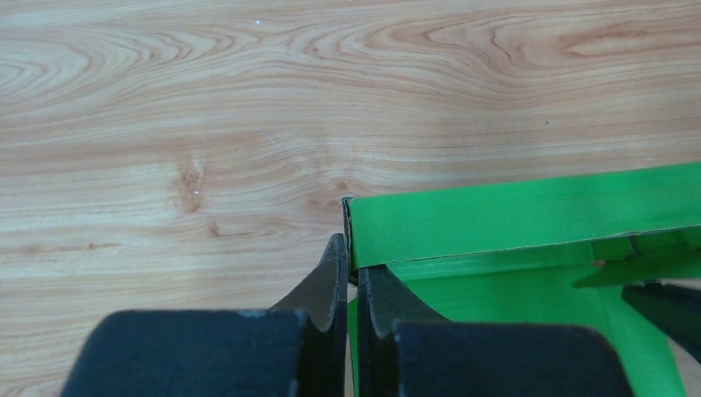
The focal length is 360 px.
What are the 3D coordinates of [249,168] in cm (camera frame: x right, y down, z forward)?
(-6.4, -2.0, 21.3)

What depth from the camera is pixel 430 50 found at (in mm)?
220

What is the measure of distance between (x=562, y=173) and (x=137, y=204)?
247 millimetres

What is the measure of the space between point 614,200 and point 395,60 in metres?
0.152

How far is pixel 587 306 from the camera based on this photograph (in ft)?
0.573

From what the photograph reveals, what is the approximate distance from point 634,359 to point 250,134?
234 millimetres

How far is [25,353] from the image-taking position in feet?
0.657

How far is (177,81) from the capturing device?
231 mm

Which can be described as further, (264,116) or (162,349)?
(264,116)

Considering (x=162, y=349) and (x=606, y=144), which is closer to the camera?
(x=162, y=349)

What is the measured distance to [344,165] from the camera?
0.682ft

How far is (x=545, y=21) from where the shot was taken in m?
0.217

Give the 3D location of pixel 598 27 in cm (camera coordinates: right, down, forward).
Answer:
(14.6, -10.5, 21.3)

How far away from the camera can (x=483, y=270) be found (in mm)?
181

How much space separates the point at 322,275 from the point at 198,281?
0.431 feet

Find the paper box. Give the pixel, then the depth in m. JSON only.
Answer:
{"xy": [512, 218], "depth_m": 0.107}

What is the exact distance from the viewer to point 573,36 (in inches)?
8.40

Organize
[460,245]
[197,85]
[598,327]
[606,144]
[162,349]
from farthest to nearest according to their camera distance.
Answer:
[197,85]
[606,144]
[598,327]
[460,245]
[162,349]
